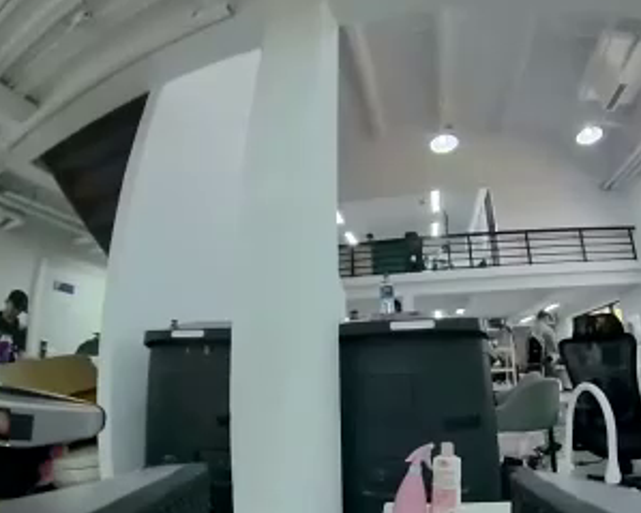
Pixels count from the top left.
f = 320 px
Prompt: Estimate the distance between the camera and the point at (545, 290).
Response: Approximately 523cm.

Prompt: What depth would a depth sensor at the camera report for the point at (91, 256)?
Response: Approximately 370cm.

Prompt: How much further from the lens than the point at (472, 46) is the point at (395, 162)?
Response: Approximately 229cm.

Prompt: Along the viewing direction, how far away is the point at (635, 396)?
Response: Approximately 128cm.

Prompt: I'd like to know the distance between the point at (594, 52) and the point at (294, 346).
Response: Approximately 577cm.

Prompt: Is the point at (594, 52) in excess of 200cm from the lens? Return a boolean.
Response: True

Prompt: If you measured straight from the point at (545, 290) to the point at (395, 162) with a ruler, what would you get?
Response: Approximately 382cm.

